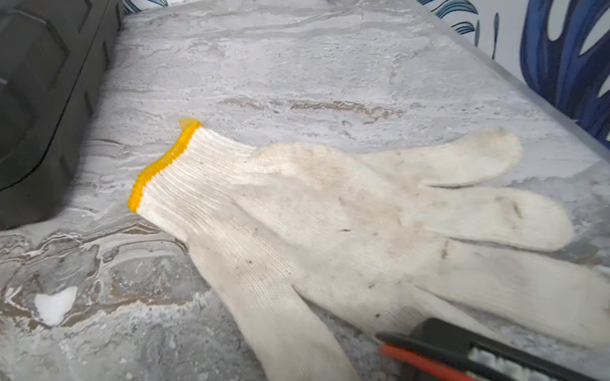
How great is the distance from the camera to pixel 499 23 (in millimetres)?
338

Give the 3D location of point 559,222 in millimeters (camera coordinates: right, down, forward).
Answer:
(115, 15, 182)

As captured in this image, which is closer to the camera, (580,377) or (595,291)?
(580,377)

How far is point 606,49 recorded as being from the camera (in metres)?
0.28

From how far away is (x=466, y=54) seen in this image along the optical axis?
29.4 centimetres

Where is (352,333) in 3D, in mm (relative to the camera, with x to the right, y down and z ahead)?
(19, 55, 138)

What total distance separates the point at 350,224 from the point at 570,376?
0.09m

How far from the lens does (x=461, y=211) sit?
0.18 meters

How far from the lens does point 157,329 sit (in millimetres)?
130

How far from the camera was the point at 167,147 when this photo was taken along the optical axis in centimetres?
20.8

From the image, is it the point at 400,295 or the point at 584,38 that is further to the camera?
the point at 584,38

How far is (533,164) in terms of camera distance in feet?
0.70

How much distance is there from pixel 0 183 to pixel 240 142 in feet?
0.44

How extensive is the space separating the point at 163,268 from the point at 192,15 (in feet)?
0.93

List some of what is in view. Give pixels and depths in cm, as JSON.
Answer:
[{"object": "soiled white glove", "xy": [331, 216], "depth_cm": 17.5}]

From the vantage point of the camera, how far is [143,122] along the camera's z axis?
0.22 metres

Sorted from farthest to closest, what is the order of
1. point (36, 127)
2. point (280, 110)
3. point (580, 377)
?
point (280, 110)
point (36, 127)
point (580, 377)

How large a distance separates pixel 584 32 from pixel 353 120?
0.574ft
